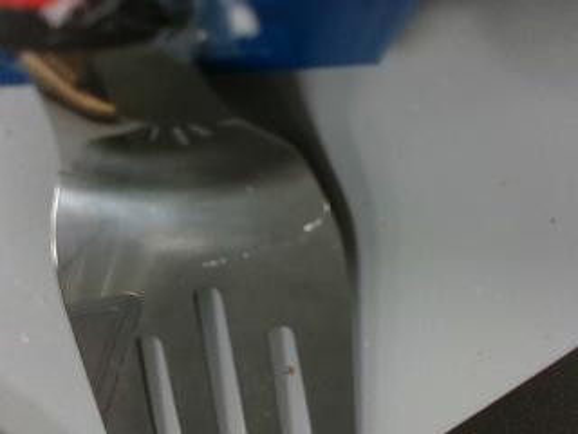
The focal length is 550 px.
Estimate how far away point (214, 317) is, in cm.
8.4
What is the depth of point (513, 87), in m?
0.073
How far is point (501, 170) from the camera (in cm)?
7.8
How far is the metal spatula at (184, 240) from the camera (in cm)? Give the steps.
True size ~ 3.9 cm
Edge pixels: (56, 240), (340, 240)
Size in pixels = 340 - 56 = 284 px
Depth = focal length * true size / size in pixels = 550 * 3.9 / 284 = 7.6 cm
